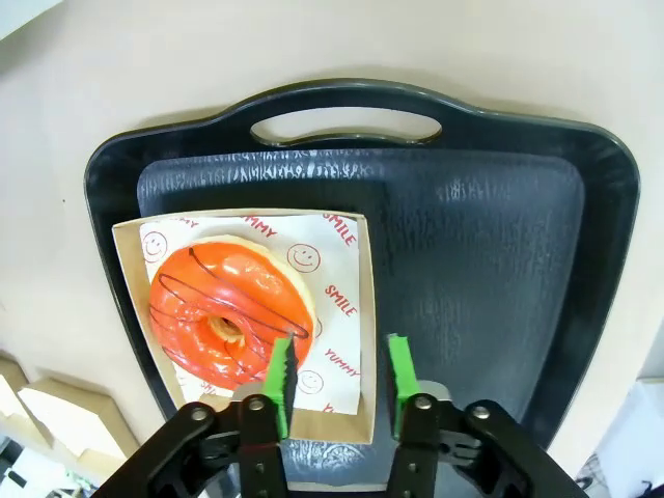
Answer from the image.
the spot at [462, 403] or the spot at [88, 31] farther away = The spot at [462, 403]
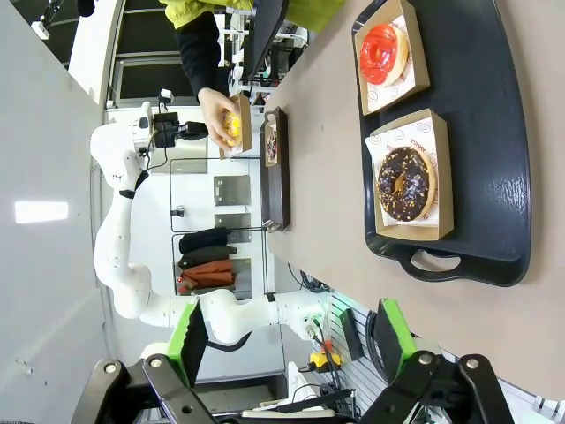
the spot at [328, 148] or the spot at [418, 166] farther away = The spot at [328, 148]
